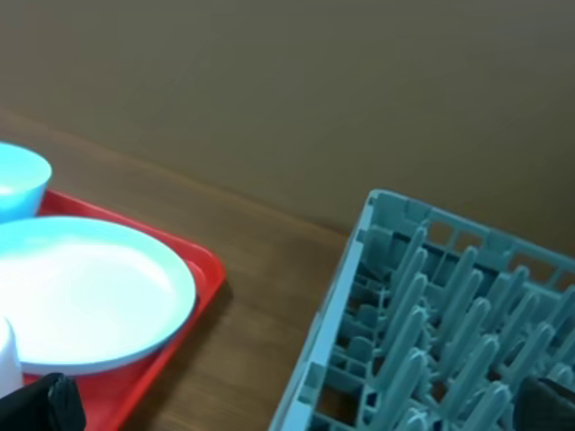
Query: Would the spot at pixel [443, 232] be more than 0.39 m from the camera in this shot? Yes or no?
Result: yes
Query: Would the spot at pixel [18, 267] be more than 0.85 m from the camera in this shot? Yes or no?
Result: no
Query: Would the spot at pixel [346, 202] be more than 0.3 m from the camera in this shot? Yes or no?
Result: yes
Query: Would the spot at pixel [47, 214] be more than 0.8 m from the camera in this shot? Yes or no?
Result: no
